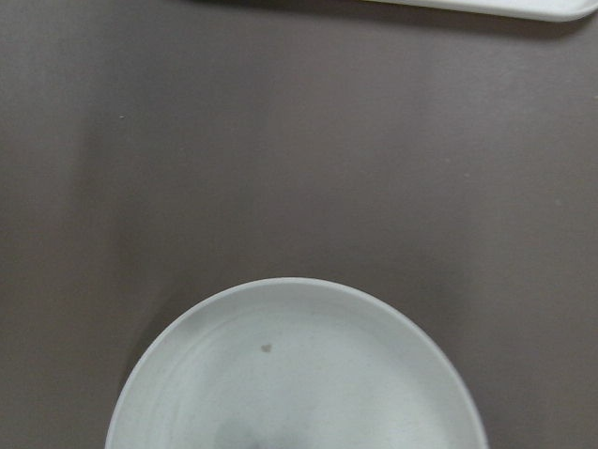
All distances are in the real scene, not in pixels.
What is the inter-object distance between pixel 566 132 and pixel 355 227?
12.8 centimetres

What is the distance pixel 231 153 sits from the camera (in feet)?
0.84

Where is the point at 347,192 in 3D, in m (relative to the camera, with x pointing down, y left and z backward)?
(-0.018, -0.028, -0.247)

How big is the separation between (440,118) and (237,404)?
196 mm

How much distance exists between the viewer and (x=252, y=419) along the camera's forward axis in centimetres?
23.3

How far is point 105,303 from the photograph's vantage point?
252 mm

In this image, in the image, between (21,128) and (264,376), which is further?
(21,128)

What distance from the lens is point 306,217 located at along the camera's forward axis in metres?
0.25

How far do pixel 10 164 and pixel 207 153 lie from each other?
0.13m

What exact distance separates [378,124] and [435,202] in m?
0.06

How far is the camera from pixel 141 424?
0.23 metres

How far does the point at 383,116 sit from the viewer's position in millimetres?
251

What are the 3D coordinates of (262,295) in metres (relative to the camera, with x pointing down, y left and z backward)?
(0.039, 0.020, -0.236)

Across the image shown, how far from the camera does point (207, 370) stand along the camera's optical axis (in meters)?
0.24

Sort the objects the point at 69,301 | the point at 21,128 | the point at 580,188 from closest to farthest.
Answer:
the point at 580,188, the point at 69,301, the point at 21,128

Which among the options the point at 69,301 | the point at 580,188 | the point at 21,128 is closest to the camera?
the point at 580,188

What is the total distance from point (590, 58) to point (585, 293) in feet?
0.43

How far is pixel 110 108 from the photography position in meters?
0.27

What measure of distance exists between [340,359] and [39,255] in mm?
189

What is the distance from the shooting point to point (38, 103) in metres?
0.28

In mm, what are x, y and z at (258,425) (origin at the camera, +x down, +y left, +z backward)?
(108, 22, -232)

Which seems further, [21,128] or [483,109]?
[21,128]
